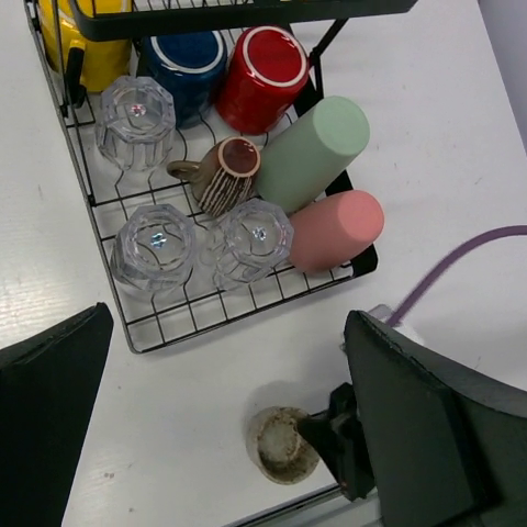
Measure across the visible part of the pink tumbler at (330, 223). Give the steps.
Real size ≈ 6.7 cm
Edges: (321, 200), (347, 260)
Apparent size = √((347 - 321)² + (260 - 200)²) = 65 px
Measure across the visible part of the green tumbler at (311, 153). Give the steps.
Real size ≈ 6.7 cm
Edges: (287, 129), (335, 177)
Apparent size = √((335 - 287)² + (177 - 129)²) = 68 px
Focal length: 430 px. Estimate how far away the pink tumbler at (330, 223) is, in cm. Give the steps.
Depth = focal length × real size / apparent size = 430 × 6.7 / 65 = 44.3 cm
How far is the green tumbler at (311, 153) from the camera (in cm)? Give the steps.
Depth = focal length × real size / apparent size = 430 × 6.7 / 68 = 42.4 cm
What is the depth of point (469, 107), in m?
0.679
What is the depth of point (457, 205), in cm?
63.0
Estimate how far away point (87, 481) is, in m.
0.414
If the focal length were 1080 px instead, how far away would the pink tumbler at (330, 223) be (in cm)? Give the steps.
Depth = focal length × real size / apparent size = 1080 × 6.7 / 65 = 111.3 cm
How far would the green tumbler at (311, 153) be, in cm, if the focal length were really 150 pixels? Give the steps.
Depth = focal length × real size / apparent size = 150 × 6.7 / 68 = 14.8 cm
